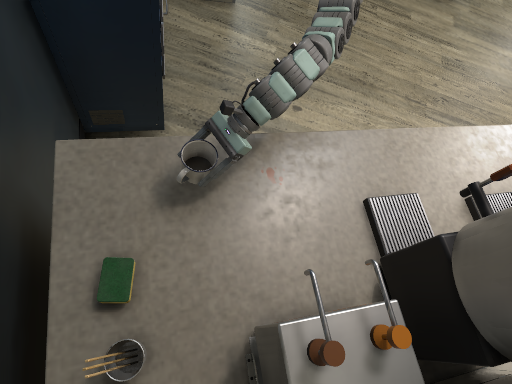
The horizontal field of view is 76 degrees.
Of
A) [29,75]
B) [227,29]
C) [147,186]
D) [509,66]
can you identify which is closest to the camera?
[147,186]

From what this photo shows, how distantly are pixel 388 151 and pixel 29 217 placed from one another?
113.0cm

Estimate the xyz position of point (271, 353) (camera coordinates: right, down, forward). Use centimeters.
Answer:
(3.0, 31.5, 64.3)

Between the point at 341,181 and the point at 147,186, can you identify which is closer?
the point at 147,186

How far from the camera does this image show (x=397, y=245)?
910 millimetres

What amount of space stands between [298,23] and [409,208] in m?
2.098

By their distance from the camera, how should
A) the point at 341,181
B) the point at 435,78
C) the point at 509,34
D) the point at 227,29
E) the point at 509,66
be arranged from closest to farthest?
the point at 341,181
the point at 227,29
the point at 435,78
the point at 509,66
the point at 509,34

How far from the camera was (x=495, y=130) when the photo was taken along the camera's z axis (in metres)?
1.240

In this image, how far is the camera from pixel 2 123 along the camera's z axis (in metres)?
0.855

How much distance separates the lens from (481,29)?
3.114m

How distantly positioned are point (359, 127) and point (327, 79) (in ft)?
1.428

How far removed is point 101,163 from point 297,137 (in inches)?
22.08

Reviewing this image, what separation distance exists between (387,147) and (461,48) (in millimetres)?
2562

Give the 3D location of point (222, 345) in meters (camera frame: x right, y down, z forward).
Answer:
(-0.075, 0.345, 0.739)

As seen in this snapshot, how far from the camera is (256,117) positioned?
73.7cm

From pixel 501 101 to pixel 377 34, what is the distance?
3.864 ft

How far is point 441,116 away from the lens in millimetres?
2507

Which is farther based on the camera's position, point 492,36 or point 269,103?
point 492,36

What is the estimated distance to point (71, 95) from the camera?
5.030ft

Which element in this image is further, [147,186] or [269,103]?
[147,186]

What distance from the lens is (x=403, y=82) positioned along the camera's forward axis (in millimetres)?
2564

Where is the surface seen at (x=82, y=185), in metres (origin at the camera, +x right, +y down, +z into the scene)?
(-0.427, -0.016, 0.811)

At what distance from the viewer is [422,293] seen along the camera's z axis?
2.501 ft
